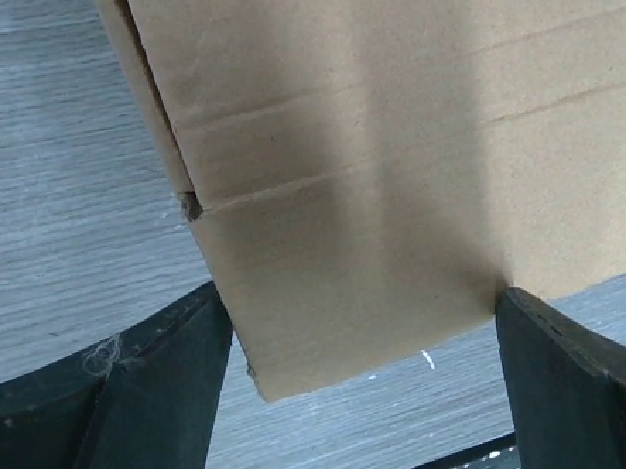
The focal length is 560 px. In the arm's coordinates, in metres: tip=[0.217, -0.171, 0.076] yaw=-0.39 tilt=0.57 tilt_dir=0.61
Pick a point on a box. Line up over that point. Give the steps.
Box: pixel (421, 98)
Where the gripper would land: (359, 287)
Offset right in the picture ≈ 0.010 m
Offset up in the picture ≈ 0.053 m
Picture right, in the arm's axes = (cos(yaw), sin(yaw)) = (cos(-0.39), sin(-0.39)) = (0.925, -0.380)
Picture up, in the arm's axes = (-sin(yaw), cos(yaw)) = (0.380, 0.925)
Move = offset right × picture right + offset up × picture up = 0.010 × (0.925, -0.380) + 0.053 × (0.380, 0.925) = (0.029, 0.045) m
New position = tip + move = (0.217, -0.171) + (0.029, 0.045) = (0.246, -0.126) m
Distance to move = √(0.029² + 0.045²) = 0.054 m
Already lined up (within 0.02 m)? 0.054 ≥ 0.02, so no
